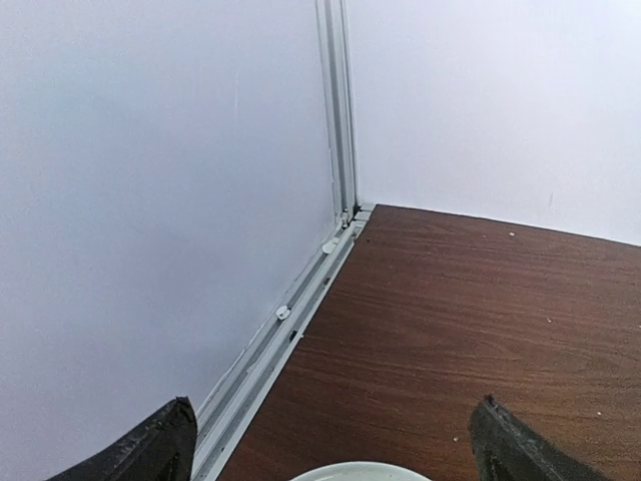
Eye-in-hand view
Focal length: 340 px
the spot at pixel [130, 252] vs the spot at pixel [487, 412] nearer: the spot at pixel [487, 412]
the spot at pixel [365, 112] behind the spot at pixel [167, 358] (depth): 0.217 metres
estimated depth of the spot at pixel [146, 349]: 0.218 metres
